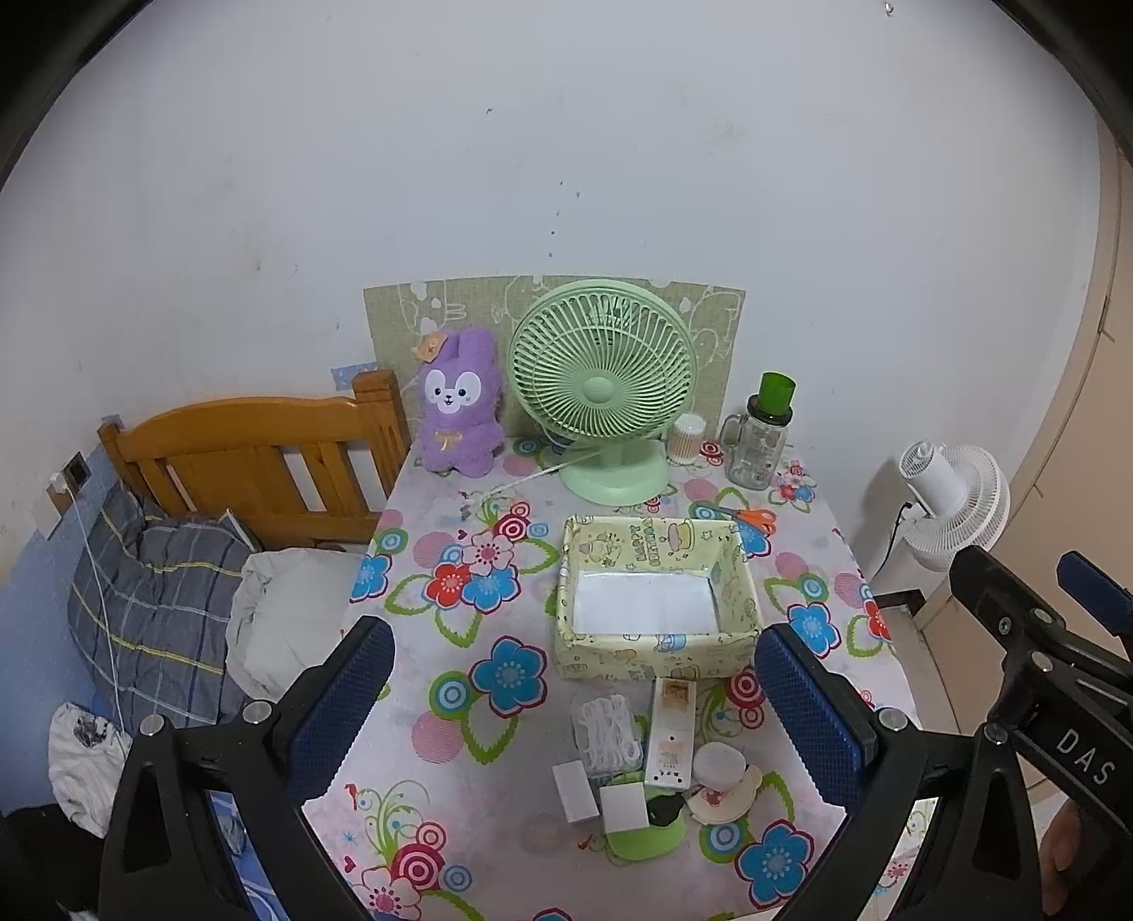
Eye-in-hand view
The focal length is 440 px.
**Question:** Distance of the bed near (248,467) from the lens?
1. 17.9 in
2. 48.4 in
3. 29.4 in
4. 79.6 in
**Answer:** 3

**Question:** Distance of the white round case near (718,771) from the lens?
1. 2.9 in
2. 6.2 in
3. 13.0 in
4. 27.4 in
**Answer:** 3

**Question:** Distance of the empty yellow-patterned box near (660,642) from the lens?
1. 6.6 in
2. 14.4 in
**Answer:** 2

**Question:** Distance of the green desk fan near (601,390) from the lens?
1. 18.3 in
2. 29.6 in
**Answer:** 1

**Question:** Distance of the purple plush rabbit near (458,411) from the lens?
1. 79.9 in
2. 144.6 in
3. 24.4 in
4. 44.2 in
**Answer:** 3

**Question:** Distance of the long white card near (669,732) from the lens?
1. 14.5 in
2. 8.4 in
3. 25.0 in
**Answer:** 1

